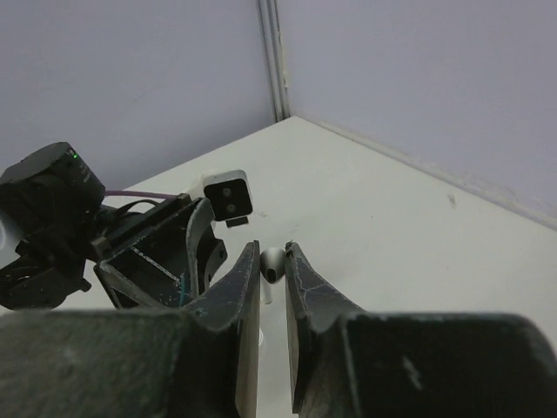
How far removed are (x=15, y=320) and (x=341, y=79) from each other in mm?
686

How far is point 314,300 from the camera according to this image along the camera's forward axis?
0.08 m

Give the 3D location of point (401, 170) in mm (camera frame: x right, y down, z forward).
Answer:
(217, -70, 597)

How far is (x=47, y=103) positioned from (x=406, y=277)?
0.65 meters

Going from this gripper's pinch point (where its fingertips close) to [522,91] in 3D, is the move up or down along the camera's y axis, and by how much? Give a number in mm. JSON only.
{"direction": "up", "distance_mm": 160}

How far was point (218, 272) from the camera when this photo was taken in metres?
0.47

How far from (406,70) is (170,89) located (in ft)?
1.49

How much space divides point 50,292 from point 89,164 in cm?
43.6

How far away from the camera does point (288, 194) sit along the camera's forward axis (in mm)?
587

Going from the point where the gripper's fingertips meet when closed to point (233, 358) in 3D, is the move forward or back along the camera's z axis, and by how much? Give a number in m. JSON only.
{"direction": "back", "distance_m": 0.098}

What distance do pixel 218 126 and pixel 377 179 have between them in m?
0.40

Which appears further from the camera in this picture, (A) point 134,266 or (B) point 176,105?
(B) point 176,105

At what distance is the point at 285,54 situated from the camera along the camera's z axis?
0.76 metres

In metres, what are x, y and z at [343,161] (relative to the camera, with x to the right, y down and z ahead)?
(0.123, -0.092, 0.646)

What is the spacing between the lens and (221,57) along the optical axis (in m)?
0.72

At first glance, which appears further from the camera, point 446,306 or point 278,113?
point 278,113

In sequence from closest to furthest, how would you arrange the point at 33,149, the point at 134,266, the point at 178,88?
1. the point at 134,266
2. the point at 33,149
3. the point at 178,88

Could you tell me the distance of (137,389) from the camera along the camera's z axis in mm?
30

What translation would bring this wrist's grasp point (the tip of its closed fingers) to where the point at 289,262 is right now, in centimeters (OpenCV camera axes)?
(0.6, 0.1, -3.2)

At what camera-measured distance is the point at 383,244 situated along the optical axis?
468 millimetres

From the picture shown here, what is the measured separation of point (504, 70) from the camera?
1.351 feet

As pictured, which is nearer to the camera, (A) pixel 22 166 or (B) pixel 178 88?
(A) pixel 22 166

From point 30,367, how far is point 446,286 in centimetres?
43.8

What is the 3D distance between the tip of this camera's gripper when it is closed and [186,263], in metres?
0.11

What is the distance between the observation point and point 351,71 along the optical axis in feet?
2.04

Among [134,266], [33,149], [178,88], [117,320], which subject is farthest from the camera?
[178,88]

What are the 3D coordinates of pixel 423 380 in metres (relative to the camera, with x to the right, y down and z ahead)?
(0.013, 0.015, 0.030)
